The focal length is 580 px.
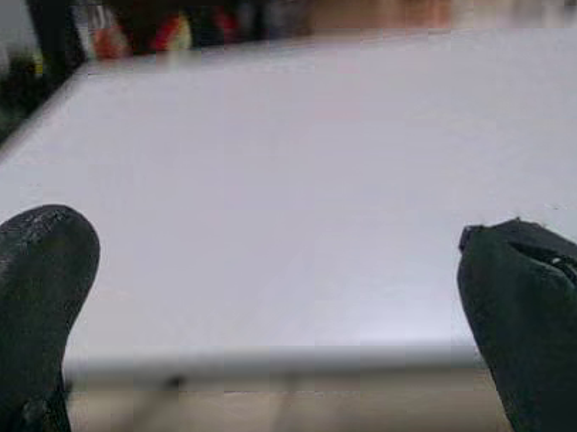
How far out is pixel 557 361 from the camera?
0.08m

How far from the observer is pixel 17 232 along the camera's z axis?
0.08 m

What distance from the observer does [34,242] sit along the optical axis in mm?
78

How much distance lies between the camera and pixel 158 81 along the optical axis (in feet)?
2.73

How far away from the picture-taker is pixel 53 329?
0.08m

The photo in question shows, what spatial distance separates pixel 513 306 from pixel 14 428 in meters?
0.07

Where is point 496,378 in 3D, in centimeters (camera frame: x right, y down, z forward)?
(3.2, 2.5, 9.4)

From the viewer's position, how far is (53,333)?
80mm

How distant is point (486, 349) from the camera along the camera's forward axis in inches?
3.82

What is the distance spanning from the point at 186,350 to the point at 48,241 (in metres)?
0.28

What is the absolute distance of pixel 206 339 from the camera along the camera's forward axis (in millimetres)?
361

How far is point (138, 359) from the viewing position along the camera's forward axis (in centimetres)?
35.0

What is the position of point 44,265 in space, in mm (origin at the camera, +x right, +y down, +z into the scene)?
(-34, 7, 79)

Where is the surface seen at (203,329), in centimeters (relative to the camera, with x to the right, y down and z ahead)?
(-5.4, 7.2, 36.8)

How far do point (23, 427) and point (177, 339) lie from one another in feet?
0.99

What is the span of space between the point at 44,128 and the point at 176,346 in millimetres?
489
